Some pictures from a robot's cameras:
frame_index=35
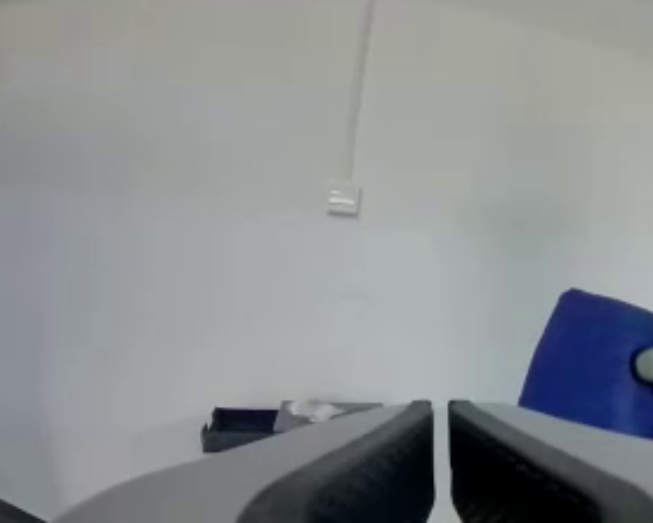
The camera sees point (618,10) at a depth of 86 cm.
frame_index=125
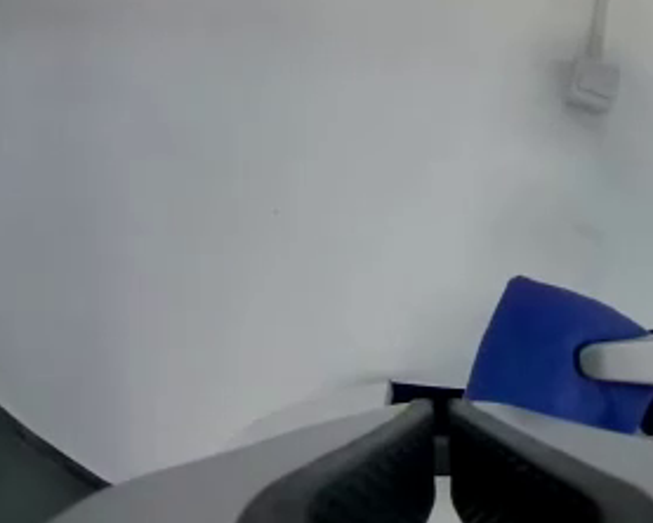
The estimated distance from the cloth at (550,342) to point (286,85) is 61 cm.
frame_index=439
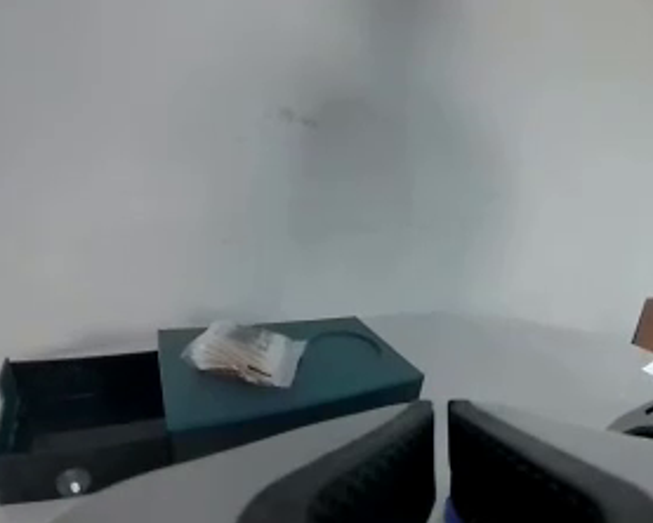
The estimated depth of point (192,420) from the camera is 26 cm.
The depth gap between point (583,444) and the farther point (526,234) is 67 cm.
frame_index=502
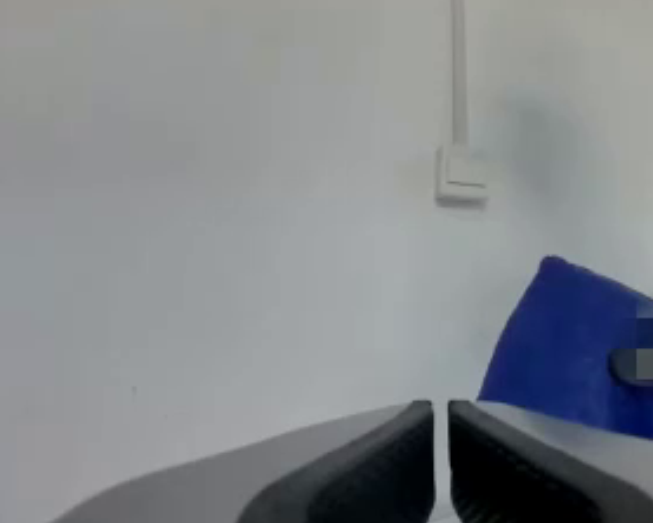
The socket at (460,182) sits 50 cm from the camera.
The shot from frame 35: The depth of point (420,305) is 95 cm.
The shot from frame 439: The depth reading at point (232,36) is 43 cm.
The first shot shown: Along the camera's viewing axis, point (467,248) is 93 cm out.
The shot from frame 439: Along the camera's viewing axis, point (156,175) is 46 cm out.
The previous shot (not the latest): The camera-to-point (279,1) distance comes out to 43 cm.
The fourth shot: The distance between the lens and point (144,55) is 57 cm.
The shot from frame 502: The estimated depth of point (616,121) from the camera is 53 cm.
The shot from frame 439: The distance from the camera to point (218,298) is 54 cm.
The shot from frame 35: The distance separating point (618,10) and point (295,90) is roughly 127 cm.
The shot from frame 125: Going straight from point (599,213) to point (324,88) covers 56 cm.
